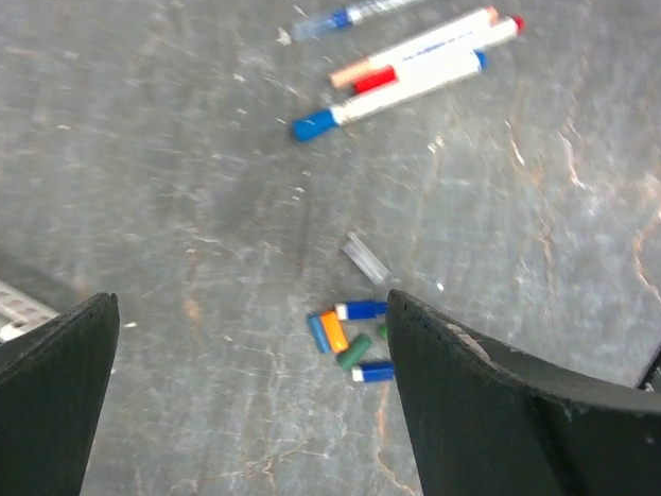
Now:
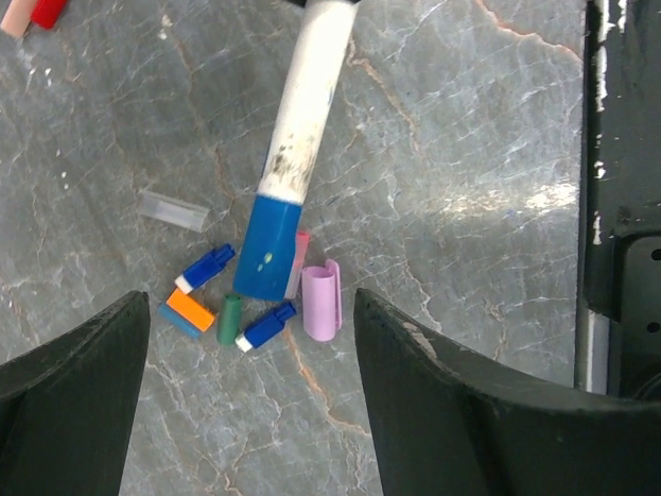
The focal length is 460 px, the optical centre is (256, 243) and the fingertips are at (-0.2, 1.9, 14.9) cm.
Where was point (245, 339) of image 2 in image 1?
[361, 373]
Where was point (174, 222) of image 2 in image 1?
[360, 267]
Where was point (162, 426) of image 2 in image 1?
[246, 400]
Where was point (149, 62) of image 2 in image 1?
[411, 158]
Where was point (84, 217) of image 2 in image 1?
[294, 225]
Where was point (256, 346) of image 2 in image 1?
[364, 381]
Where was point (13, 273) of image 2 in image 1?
[210, 231]
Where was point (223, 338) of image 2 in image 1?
[346, 363]
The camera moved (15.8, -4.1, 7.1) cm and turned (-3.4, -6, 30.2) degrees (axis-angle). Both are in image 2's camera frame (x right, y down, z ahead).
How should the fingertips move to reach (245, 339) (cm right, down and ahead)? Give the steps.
Match in image 1: (361, 373)
Lens distortion: small
Corrected for the turn = (361, 373) rotated by (3.4, 6, -30.2) degrees = (456, 265)
Disparity in x = 456 − 245 = 211 px
Pixels from centre = 456 − 256 = 200 px
Depth = (focal length × move right − pixels from centre × move ahead) ÷ disparity = (460 × 15.8 − 200 × 7.1) ÷ 211 = (7268 − 1420) ÷ 211 = 5848 ÷ 211 = 27.7 cm
Right of the camera = (x − centre x) × depth ÷ focal length = (245 − 256) × 27.7 ÷ 460 = -0.7 cm
Down from the camera = (y − centre y) × depth ÷ focal length = (339 − 243) × 27.7 ÷ 460 = 5.8 cm
From the fingertips = (right, down, depth) − fingertips = (-0.7, 5.8, 27.7) − (-0.2, 1.9, 14.9) = (-0.5, 3.9, 12.8) cm
Between the fingers? no
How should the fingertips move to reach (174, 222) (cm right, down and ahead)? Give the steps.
Match in image 1: (360, 267)
Lens distortion: small
Corrected for the turn = (360, 267) rotated by (3.4, 6, -30.2) degrees = (401, 171)
Disparity in x = 401 − 174 = 227 px
Pixels from centre = 401 − 256 = 145 px
Depth = (focal length × move right − pixels from centre × move ahead) ÷ disparity = (460 × 15.8 − 145 × 7.1) ÷ 227 = (7268 − 1029.5) ÷ 227 = 6238.5 ÷ 227 = 27.5 cm
Right of the camera = (x − centre x) × depth ÷ focal length = (174 − 256) × 27.5 ÷ 460 = -4.9 cm
Down from the camera = (y − centre y) × depth ÷ focal length = (222 − 243) × 27.5 ÷ 460 = -1.3 cm
From the fingertips = (right, down, depth) − fingertips = (-4.9, -1.3, 27.5) − (-0.2, 1.9, 14.9) = (-4.7, -3.2, 12.6) cm
Between the fingers? no
